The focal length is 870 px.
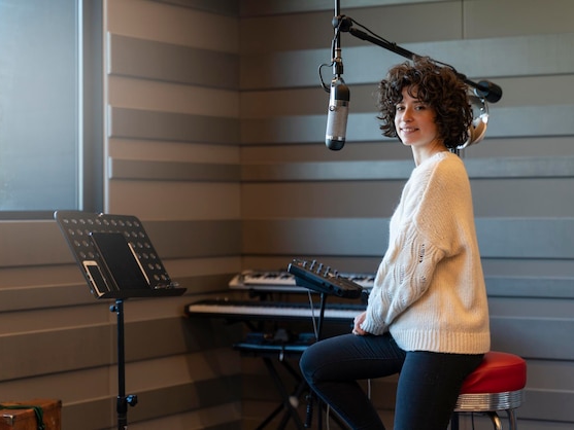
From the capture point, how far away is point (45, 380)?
151 inches

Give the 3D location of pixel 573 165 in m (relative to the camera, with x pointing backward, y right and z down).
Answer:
(-4.09, 1.36, -0.24)

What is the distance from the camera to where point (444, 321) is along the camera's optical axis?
103 inches

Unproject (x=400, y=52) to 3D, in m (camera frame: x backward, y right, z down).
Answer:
(-3.20, 0.42, -0.60)

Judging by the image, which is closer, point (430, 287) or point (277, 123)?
point (430, 287)

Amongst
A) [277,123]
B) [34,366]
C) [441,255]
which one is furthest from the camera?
[277,123]

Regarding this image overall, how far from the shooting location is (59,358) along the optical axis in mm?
3871

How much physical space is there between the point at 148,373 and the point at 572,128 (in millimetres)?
2365

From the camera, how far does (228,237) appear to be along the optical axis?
4.66 metres

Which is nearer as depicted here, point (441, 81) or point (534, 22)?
point (441, 81)

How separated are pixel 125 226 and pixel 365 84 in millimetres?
1704

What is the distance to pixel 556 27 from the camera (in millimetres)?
4161

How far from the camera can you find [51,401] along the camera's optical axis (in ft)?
11.4

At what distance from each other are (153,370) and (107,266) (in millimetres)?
1264

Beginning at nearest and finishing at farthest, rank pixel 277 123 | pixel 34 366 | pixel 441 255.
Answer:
pixel 441 255 < pixel 34 366 < pixel 277 123

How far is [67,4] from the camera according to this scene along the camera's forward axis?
161 inches

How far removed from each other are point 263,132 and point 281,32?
1.81 feet

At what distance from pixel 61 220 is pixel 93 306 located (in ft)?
3.32

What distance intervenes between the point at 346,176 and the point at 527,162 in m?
0.92

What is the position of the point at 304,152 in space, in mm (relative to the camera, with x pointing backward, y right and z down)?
(-4628, 94, -333)

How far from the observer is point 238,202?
475 cm

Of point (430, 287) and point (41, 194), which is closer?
point (430, 287)

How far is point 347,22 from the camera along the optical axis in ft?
9.83
